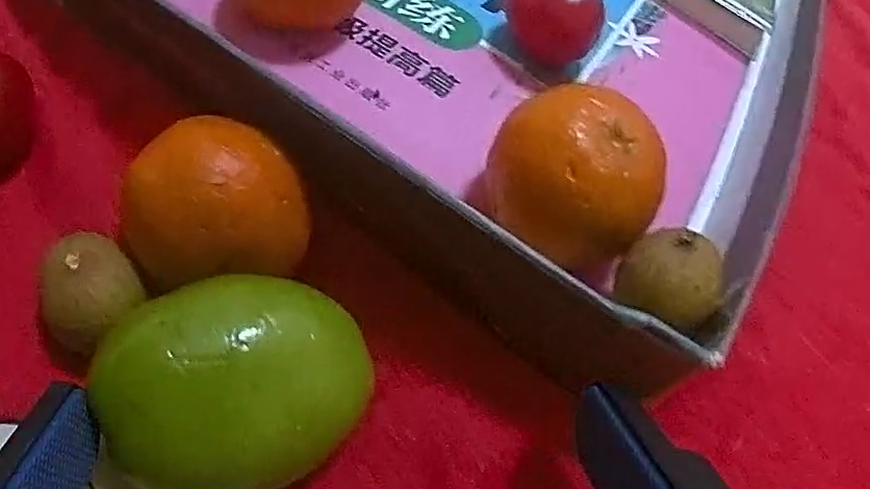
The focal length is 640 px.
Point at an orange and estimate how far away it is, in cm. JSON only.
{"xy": [212, 201], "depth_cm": 12.2}
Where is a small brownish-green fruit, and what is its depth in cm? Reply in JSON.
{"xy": [669, 277], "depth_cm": 11.4}
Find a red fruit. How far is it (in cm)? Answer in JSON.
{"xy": [554, 14], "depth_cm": 16.4}
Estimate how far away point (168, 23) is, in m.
0.14
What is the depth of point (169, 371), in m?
0.10
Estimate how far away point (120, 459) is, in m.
0.11
